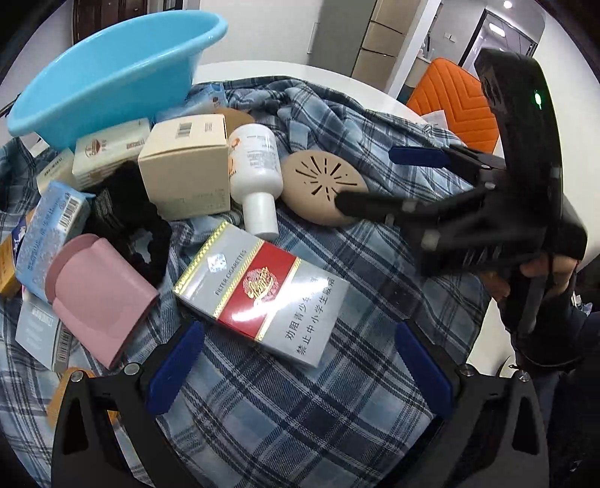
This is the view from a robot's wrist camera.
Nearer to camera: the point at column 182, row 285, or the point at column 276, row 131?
the point at column 182, row 285
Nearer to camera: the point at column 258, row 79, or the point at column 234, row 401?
the point at column 234, row 401
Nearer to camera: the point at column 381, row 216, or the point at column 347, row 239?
the point at column 381, row 216
